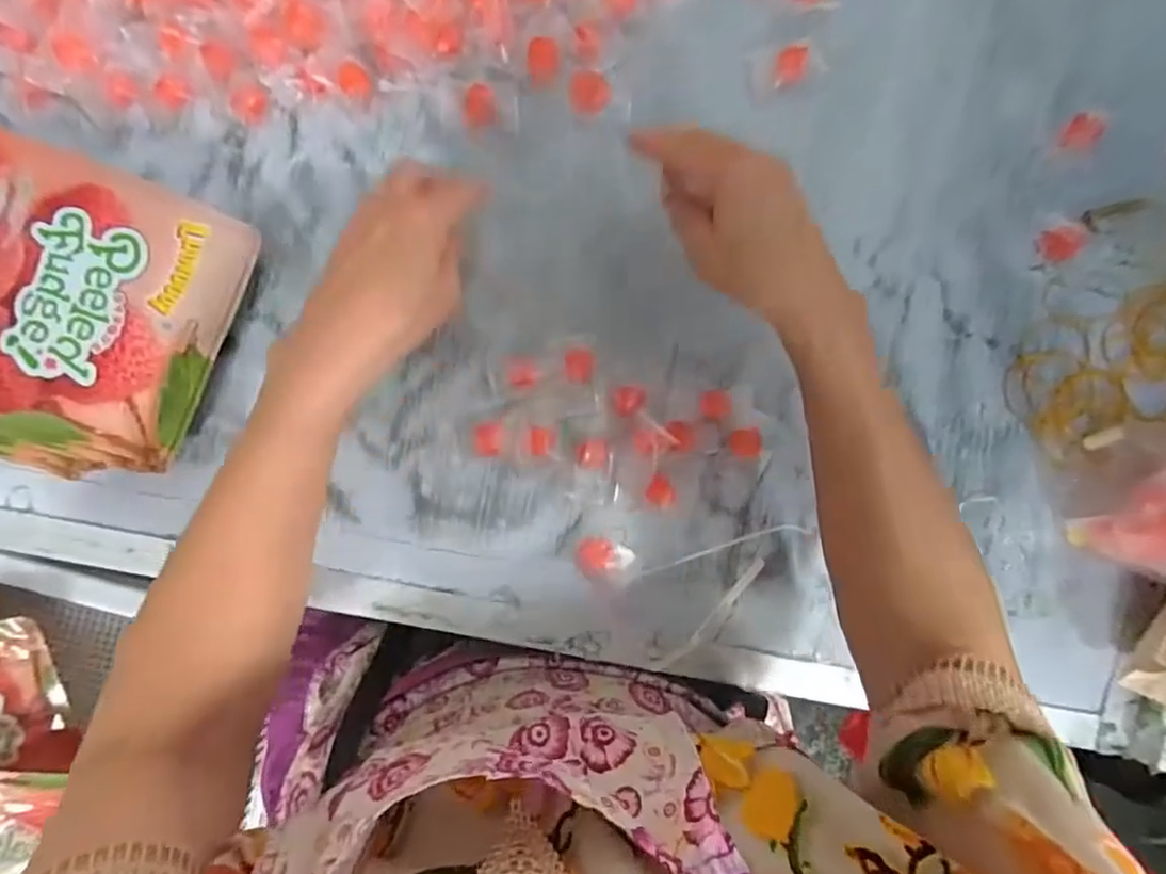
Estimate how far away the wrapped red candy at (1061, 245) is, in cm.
43.1
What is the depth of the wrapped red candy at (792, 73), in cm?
43.1
